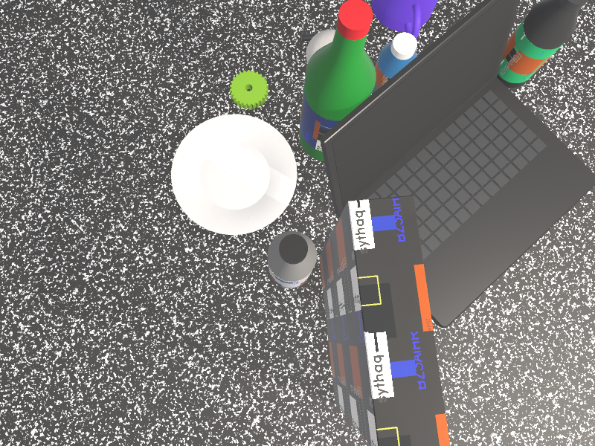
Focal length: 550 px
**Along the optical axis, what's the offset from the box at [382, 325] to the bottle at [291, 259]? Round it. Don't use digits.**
fifteen centimetres

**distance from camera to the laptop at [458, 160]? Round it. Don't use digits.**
seventy-six centimetres

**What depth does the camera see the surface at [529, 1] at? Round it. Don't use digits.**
eighty-three centimetres

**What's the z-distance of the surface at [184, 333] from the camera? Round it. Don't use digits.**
seventy-two centimetres

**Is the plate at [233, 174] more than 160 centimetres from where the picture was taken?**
no

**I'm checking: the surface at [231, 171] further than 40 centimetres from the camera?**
yes

